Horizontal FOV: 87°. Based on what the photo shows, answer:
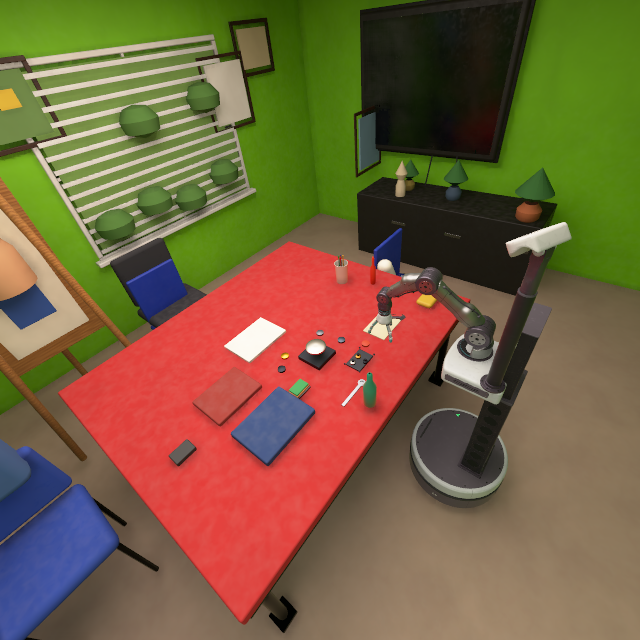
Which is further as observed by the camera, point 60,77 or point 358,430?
point 60,77

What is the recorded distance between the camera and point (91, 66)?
7.834ft

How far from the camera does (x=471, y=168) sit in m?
3.372

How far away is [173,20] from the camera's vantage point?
8.892ft

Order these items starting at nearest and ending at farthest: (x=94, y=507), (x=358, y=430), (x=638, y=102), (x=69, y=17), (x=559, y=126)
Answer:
(x=358, y=430) < (x=94, y=507) < (x=69, y=17) < (x=638, y=102) < (x=559, y=126)

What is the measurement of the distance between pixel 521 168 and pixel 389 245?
5.546ft

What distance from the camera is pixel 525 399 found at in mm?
2370

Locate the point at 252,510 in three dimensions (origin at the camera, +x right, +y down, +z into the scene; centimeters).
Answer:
(-25.8, 72.8, 128.8)

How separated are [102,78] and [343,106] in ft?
7.902

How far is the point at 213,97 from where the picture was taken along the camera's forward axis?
2.972 metres

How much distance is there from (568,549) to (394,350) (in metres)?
1.325

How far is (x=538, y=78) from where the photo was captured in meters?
2.687

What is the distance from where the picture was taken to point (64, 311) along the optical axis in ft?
6.820

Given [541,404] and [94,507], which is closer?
[94,507]

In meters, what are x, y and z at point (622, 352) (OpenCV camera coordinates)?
(2.322, 0.249, 2.585)

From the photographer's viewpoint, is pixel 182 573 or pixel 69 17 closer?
pixel 182 573

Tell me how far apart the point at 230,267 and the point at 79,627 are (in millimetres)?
3228

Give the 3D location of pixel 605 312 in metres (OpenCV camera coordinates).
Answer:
(2.473, -0.065, 2.917)

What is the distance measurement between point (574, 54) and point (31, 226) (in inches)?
149.38

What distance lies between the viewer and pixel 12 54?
6.913 ft

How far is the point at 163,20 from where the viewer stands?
2658 mm

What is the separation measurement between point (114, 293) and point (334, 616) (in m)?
2.982

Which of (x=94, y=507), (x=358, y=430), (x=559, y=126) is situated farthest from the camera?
(x=559, y=126)
